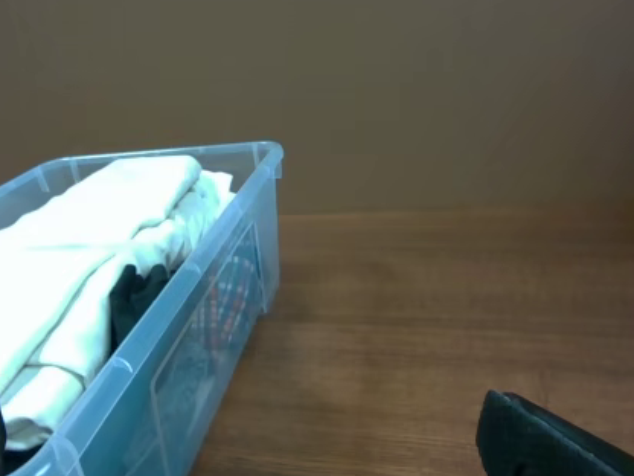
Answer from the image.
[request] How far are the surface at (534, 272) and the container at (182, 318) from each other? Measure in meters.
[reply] 0.346m
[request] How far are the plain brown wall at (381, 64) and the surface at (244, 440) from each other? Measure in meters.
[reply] 0.408m
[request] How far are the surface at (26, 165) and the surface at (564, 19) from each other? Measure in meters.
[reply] 0.683m
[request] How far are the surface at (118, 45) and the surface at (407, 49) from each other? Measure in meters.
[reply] 0.336m
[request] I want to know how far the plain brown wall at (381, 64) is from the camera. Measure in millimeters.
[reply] 547mm
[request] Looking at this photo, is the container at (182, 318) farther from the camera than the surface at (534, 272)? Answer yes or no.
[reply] No
